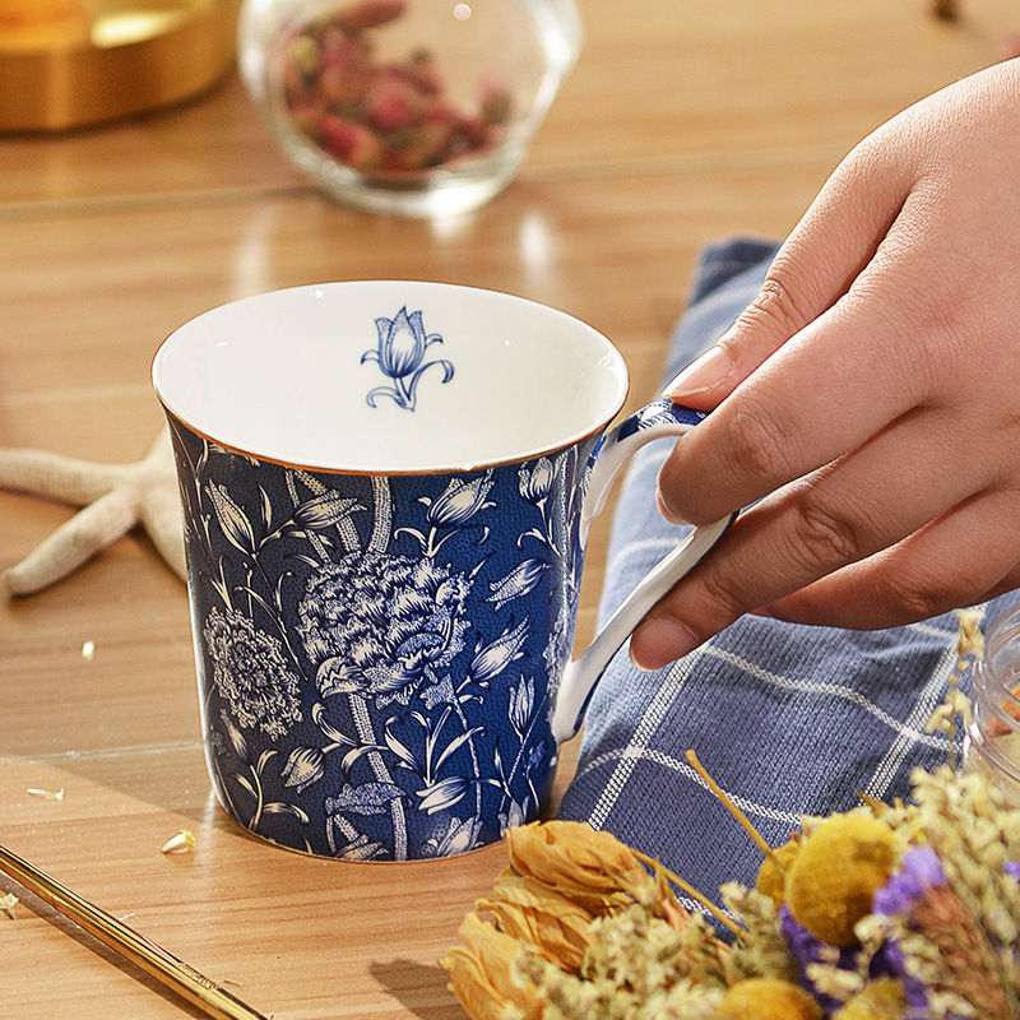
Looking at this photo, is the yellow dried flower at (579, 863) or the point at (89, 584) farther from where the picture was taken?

The point at (89, 584)

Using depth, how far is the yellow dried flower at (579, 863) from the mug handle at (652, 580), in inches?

About 2.8 inches

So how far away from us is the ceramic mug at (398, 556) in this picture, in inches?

About 14.2 inches

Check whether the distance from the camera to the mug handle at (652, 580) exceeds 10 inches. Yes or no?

Yes

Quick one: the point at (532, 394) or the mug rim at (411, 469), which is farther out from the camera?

The point at (532, 394)

